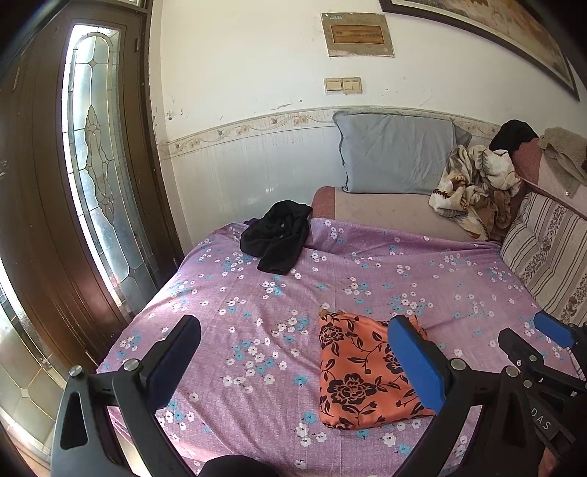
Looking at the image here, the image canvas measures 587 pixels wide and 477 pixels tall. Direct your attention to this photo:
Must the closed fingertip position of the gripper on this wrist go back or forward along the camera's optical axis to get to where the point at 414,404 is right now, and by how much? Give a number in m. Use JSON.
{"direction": "forward", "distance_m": 0.132}

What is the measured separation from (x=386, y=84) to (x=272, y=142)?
64.3cm

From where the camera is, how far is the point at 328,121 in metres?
0.916

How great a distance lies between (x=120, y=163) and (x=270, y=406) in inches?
45.82

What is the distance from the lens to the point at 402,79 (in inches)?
29.09

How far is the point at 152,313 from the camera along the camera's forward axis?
609mm

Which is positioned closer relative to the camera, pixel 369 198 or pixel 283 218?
pixel 369 198

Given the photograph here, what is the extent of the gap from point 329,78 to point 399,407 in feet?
3.921

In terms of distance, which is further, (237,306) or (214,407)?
(237,306)

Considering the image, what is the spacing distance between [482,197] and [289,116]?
0.947 m

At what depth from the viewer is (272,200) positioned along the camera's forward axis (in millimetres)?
1154

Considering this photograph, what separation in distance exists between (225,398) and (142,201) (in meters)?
1.059

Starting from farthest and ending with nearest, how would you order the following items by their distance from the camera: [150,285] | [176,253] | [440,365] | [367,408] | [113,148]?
[176,253]
[150,285]
[113,148]
[367,408]
[440,365]

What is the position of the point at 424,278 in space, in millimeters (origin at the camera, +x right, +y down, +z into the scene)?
(434, 86, 651)

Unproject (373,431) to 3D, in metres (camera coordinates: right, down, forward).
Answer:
(0.140, 0.310, 0.279)

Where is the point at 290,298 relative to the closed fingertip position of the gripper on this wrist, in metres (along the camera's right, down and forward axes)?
(-0.007, 0.101, 0.518)

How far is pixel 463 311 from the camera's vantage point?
485mm

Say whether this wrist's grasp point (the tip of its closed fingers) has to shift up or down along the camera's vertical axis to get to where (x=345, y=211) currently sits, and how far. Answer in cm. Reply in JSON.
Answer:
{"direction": "up", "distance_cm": 19.5}

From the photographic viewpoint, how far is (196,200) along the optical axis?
124.0 centimetres

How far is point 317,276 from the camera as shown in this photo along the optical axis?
73.6 cm

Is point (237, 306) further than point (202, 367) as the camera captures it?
Yes

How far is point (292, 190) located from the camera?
43.57 inches

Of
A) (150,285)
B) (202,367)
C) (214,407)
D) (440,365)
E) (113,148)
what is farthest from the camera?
(150,285)

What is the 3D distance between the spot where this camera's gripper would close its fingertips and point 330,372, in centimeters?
29.7

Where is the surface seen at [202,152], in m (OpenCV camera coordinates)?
(-0.503, -0.552, 1.091)

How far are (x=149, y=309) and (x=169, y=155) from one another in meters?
0.951

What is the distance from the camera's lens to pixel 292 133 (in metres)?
0.972
